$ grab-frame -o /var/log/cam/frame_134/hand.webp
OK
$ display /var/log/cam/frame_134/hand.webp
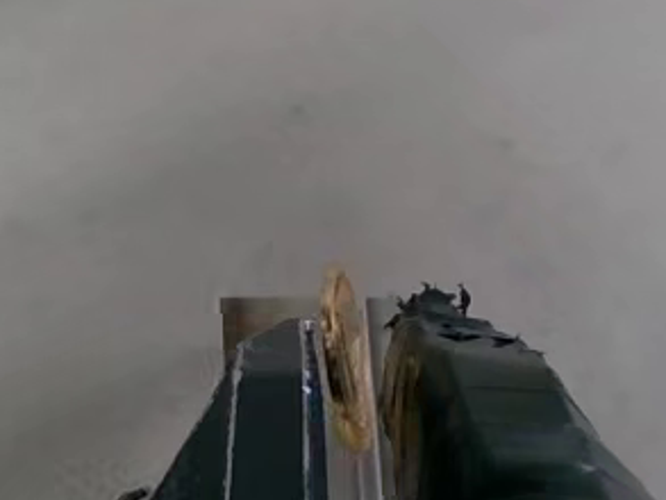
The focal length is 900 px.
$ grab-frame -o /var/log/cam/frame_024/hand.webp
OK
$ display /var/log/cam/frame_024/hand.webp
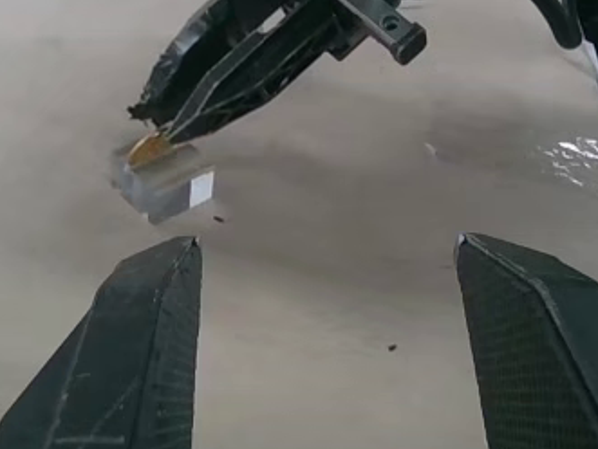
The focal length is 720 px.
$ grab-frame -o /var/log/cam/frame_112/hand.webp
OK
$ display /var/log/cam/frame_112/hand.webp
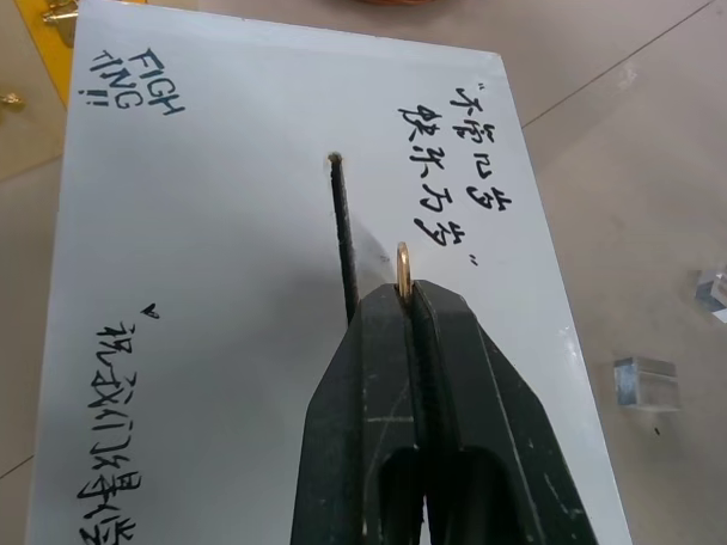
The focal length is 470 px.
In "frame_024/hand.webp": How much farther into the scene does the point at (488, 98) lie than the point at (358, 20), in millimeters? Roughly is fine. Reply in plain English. It's 121 mm deeper.
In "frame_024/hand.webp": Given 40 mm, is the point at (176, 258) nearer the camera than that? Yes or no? no
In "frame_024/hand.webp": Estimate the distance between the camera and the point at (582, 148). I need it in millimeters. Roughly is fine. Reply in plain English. 338 mm, roughly.
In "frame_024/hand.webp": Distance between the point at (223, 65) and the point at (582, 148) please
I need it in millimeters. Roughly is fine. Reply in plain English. Looks like 185 mm.
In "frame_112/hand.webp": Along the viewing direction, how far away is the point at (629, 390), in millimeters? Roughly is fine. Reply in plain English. That's 290 mm.
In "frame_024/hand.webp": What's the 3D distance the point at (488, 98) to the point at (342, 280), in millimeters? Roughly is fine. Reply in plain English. I'd say 151 mm.
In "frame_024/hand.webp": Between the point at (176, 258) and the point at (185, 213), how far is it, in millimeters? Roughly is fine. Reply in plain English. It's about 186 mm.
